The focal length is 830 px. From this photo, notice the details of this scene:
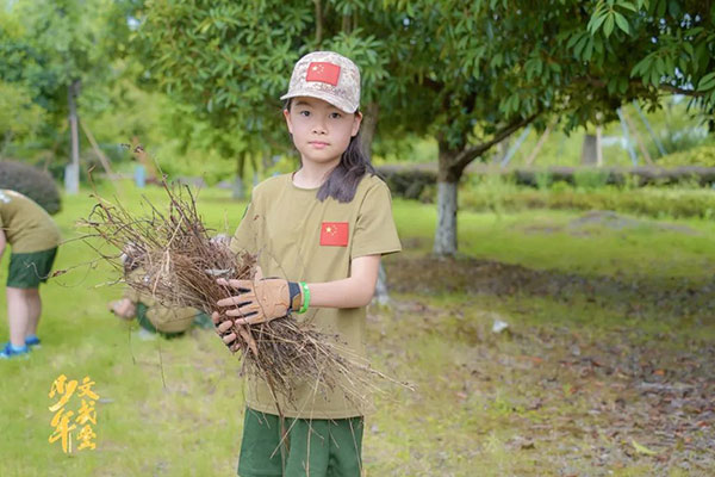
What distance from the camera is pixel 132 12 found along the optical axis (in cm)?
932

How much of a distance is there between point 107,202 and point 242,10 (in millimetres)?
4640

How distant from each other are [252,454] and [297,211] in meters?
0.76

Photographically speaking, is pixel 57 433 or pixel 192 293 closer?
pixel 192 293

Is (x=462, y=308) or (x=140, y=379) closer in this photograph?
(x=140, y=379)

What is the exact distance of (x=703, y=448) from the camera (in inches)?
179

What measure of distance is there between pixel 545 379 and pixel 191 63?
3.82m

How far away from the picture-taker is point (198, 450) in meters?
4.45

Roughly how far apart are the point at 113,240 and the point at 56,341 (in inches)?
177

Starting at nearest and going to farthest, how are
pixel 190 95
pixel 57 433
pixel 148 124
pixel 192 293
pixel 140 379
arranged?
pixel 192 293, pixel 57 433, pixel 140 379, pixel 190 95, pixel 148 124

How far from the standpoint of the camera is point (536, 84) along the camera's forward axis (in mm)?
6148

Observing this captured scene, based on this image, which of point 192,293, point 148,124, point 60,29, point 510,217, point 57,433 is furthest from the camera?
point 148,124

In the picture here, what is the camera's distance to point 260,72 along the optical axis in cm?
684

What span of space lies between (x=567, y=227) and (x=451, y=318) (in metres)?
8.72

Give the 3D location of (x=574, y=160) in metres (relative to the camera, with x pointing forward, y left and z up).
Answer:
(29.12, -7.67, 2.75)

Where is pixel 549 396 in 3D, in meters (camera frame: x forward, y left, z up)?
(5.57, -1.30, -1.06)

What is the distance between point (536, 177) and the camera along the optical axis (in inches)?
794

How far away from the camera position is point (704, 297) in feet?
29.5

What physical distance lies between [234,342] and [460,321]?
528 cm

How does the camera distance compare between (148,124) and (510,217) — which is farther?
(148,124)

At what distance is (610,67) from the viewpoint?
543cm

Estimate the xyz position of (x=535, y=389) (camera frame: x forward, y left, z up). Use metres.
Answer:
(5.71, -1.23, -1.04)

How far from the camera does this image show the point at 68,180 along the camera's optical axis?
25.6 metres
